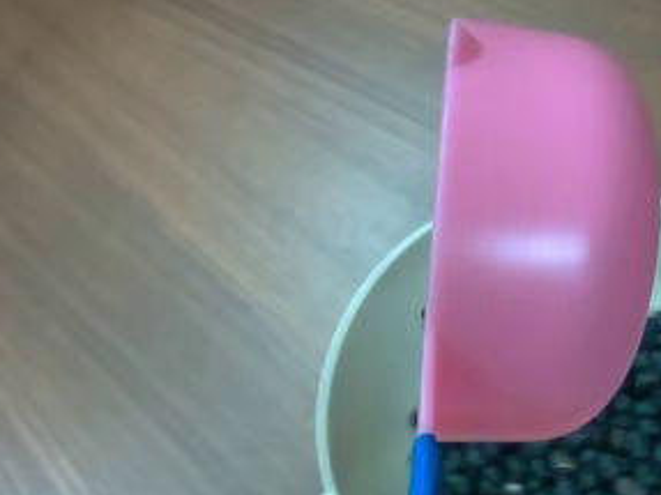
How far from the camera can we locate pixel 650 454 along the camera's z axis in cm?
26.0

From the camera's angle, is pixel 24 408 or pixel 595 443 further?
pixel 24 408

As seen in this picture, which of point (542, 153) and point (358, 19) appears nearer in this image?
point (542, 153)

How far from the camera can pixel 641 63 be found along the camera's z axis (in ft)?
1.313

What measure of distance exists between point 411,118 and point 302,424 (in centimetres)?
18.8

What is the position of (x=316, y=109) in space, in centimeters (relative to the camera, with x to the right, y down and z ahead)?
(-0.7, -8.6, 47.8)

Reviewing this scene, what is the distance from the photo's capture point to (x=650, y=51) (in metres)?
0.401

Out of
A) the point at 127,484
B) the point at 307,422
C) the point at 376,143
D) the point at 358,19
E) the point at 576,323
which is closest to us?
the point at 576,323

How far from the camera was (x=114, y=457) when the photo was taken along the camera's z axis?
42.6 centimetres

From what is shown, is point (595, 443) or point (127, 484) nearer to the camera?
point (595, 443)

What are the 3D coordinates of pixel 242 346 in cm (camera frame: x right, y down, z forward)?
(-4.7, 5.5, 42.3)

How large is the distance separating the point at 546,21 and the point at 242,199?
0.212 m

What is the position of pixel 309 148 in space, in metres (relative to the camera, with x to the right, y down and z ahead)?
(-0.011, -0.060, 0.466)

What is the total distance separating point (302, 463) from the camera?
1.242 ft

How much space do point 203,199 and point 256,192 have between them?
1.44 inches

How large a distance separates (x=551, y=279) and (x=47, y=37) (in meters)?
0.603

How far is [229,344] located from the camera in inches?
16.83

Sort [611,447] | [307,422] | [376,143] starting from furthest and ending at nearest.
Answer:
[376,143] → [307,422] → [611,447]

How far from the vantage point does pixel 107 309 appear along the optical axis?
0.474m

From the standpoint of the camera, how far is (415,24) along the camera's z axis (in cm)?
47.7

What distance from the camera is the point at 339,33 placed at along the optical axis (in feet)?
1.636

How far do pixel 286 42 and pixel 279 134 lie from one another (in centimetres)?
7.5

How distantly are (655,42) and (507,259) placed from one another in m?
0.372
